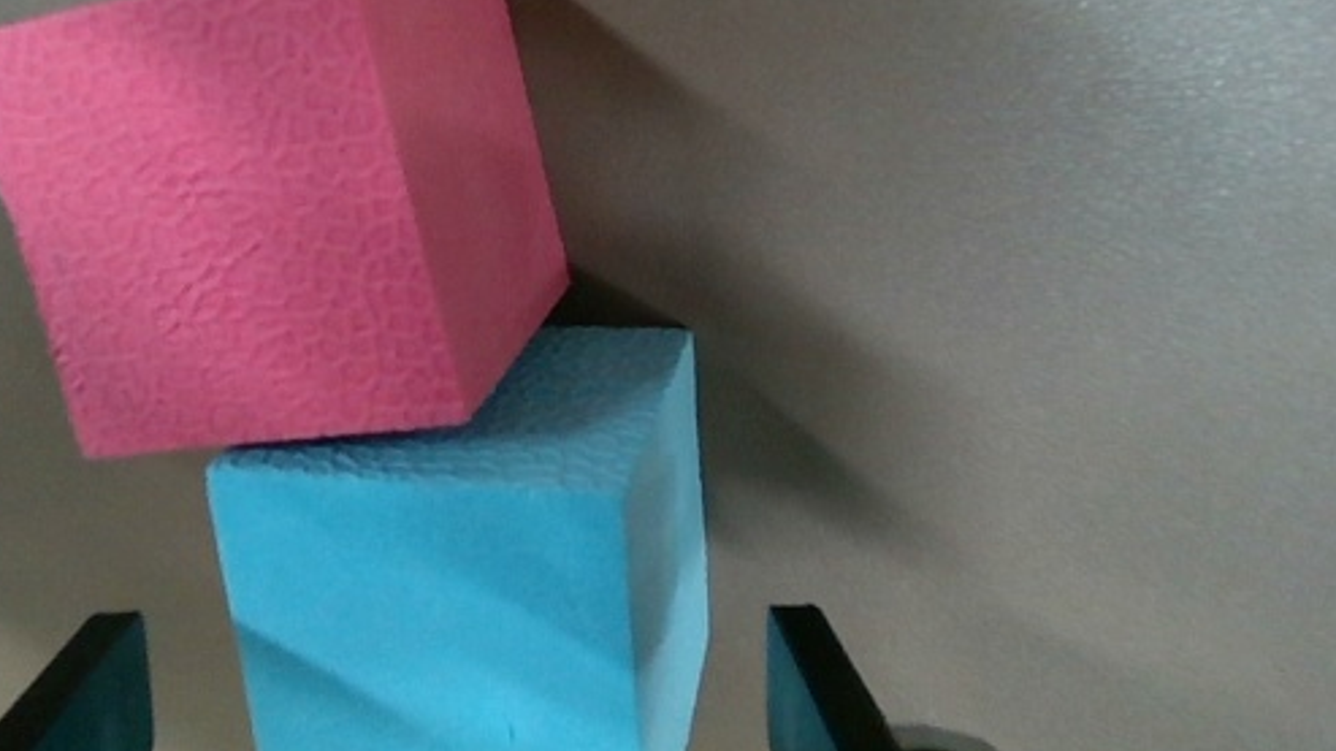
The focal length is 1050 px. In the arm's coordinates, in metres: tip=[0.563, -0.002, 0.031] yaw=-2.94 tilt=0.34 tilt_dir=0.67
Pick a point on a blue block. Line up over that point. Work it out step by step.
Blue block: at (472, 605)
Spot straight below the gripper: (460, 624)
Gap right in the picture ≈ 0.010 m
Gap up in the picture ≈ 0.019 m
Picture right, in the arm's axes = (cos(yaw), sin(yaw)) = (cos(-2.94), sin(-2.94)) = (-0.980, -0.200)
Picture up, in the arm's axes = (-sin(yaw), cos(yaw)) = (0.200, -0.980)
Move = gap right × picture right + gap up × picture up = 0.010 × (-0.980, -0.200) + 0.019 × (0.200, -0.980) = (-0.006, -0.021) m
Target = tip + move = (0.563, -0.002) + (-0.006, -0.021) = (0.557, -0.023) m
Distance to move = √((-0.006)² + (-0.021)²) = 0.022 m
Lined up before the move (within 0.02 m)? 0.022 ≥ 0.02, so no
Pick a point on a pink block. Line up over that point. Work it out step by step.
Pink block: at (266, 169)
Spot straight below the gripper: (460, 624)
Gap right in the picture ≈ -0.015 m
Gap up in the picture ≈ 0.076 m
Picture right, in the arm's axes = (cos(yaw), sin(yaw)) = (cos(-2.94), sin(-2.94)) = (-0.980, -0.200)
Picture up, in the arm's axes = (-sin(yaw), cos(yaw)) = (0.200, -0.980)
Move = gap right × picture right + gap up × picture up = -0.015 × (-0.980, -0.200) + 0.076 × (0.200, -0.980) = (0.030, -0.071) m
Target = tip + move = (0.563, -0.002) + (0.030, -0.071) = (0.593, -0.073) m
Distance to move = √(0.030² + (-0.071)²) = 0.077 m
Lined up before the move (within 0.02 m)? 0.077 ≥ 0.02, so no
